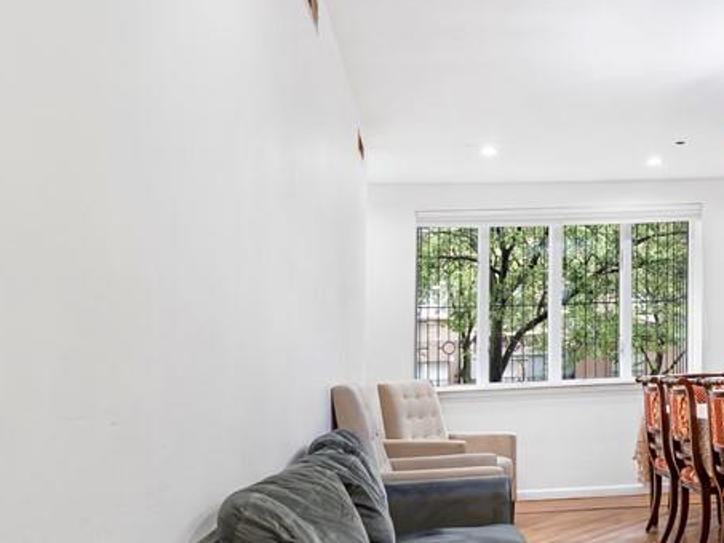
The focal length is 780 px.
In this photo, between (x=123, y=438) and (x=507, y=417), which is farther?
(x=507, y=417)

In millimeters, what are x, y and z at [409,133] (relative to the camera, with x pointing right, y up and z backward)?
(377, 954, -5590)

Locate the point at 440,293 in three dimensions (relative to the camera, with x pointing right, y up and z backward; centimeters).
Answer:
(73, -20, -695)

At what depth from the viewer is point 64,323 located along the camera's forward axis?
1.12 metres

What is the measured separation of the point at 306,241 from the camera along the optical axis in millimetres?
3008

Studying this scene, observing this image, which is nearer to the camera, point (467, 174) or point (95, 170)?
point (95, 170)

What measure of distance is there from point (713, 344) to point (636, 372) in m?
0.72

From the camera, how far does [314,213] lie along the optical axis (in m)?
3.22

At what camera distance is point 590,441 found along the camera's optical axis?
646 cm

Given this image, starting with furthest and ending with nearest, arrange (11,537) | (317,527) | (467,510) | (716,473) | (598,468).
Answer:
(598,468) → (716,473) → (467,510) → (317,527) → (11,537)

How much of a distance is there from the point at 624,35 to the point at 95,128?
10.5 feet

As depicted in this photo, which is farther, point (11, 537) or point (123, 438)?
point (123, 438)

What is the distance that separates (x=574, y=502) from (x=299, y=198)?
426cm

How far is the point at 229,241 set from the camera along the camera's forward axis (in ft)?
6.42

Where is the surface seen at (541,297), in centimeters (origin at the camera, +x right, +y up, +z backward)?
(161, -24, -680)

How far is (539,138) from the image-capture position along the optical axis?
5.57m

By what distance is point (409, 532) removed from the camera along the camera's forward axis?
290cm

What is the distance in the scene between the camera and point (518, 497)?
6.32 metres

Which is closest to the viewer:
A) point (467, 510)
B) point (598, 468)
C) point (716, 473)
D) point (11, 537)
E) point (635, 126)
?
point (11, 537)

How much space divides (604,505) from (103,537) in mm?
5288

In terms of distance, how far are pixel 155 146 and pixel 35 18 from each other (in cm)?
43

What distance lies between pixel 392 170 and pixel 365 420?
3.40 m

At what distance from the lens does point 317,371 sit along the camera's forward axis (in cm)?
339
